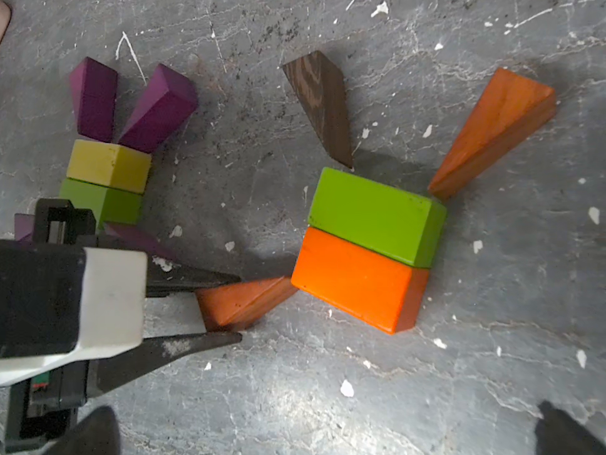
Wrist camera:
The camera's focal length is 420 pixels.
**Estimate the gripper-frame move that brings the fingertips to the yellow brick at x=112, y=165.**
6.4 inches left, 1.4 inches down, 8.4 inches forward.

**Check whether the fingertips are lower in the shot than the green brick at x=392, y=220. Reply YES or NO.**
YES.

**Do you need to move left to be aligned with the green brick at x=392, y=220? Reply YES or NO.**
NO.

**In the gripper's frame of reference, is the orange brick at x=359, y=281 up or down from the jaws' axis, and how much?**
1.5 inches down.

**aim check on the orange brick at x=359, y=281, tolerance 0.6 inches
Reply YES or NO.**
NO.

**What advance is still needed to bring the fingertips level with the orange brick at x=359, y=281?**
Approx. 3.8 inches.

